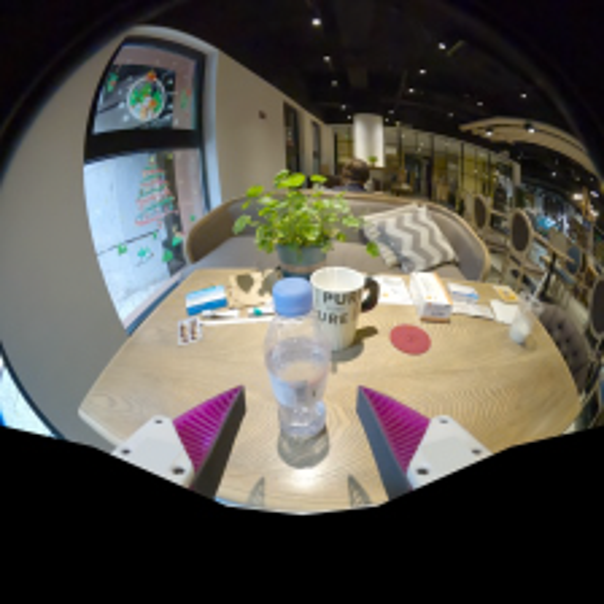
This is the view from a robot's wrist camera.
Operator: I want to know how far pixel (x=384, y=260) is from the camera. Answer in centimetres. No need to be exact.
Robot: Its depth is about 131 centimetres.
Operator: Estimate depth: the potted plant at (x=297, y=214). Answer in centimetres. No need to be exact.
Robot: The camera is 55 centimetres from the potted plant at (x=297, y=214).
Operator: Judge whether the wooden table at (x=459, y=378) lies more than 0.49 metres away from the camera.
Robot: nope
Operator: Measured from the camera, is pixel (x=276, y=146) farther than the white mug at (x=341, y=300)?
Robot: yep
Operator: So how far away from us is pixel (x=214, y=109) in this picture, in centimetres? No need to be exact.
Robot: The depth is 128 centimetres.
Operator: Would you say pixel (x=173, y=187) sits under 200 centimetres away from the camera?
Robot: yep
